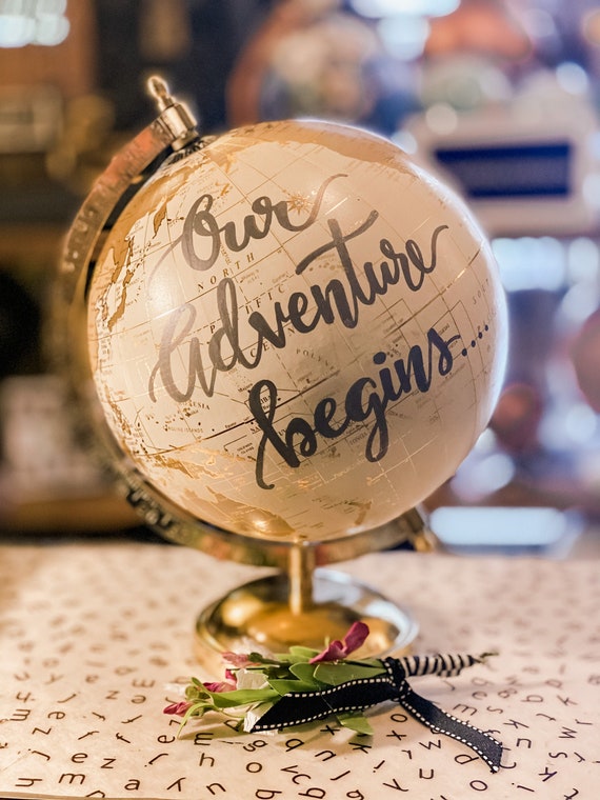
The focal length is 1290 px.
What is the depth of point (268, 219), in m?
0.553
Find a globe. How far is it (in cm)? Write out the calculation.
Pixel: (296, 333)
Edges: (188, 146), (400, 513)
Size in the image = sqrt((400 - 188)^2 + (513 - 146)^2) = 424 px
Actual size ≈ 18.5 cm
Distance = focal length * actual size / size in the image = 1290 * 18.5 / 424 = 56.3 cm
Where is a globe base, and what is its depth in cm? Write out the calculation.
Pixel: (299, 620)
Edges: (198, 622), (408, 614)
Size in the image = sqrt((408 - 198)^2 + (622 - 614)^2) = 210 px
Actual size ≈ 10.6 cm
Distance = focal length * actual size / size in the image = 1290 * 10.6 / 210 = 65.1 cm
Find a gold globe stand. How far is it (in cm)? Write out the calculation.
Pixel: (299, 565)
Edges: (84, 203), (316, 645)
Size in the image = sqrt((316 - 84)^2 + (645 - 203)^2) = 499 px
Actual size ≈ 25.3 cm
Distance = focal length * actual size / size in the image = 1290 * 25.3 / 499 = 65.4 cm
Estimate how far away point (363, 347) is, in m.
0.551
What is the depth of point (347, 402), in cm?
55.4
